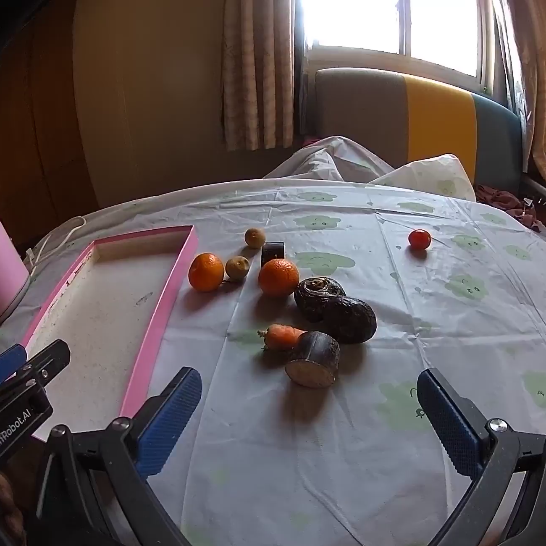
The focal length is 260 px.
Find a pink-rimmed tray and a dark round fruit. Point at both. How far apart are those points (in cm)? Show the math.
Pink-rimmed tray: at (111, 305), depth: about 23.4 cm
Dark round fruit: at (311, 294), depth: about 21.6 cm
Offset in the image plane: about 23.0 cm
Depth offset = 23.4 - 21.6 = 1.8 cm
Straight-line distance = sqrt(offset in the image plane^2 + depth offset^2) = sqrt(23.0^2 + 1.8^2) = 23.1 cm
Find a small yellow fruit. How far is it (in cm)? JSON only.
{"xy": [237, 266], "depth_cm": 25.7}
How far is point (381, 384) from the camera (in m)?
0.176
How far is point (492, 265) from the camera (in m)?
0.271
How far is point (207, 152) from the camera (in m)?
1.117
